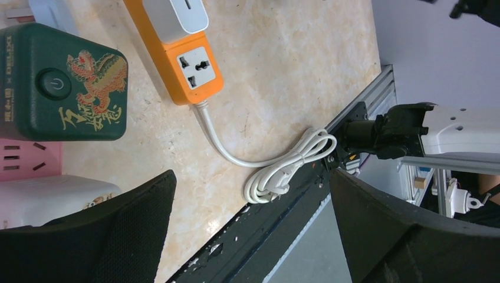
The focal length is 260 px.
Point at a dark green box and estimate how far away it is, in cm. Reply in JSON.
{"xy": [62, 83], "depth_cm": 12.6}
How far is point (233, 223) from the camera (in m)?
0.335
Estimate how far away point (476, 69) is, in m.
0.580
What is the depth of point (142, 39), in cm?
24.2
